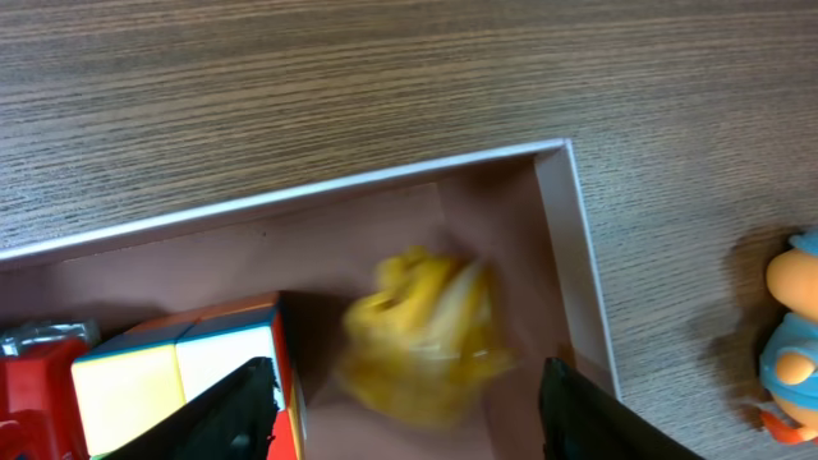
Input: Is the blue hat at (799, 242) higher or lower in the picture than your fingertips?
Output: higher
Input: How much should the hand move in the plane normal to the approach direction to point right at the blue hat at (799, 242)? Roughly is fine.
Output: 19 cm right, 2 cm down
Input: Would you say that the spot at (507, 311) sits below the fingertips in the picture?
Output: no
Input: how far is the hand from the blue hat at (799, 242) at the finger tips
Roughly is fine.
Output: 22 cm
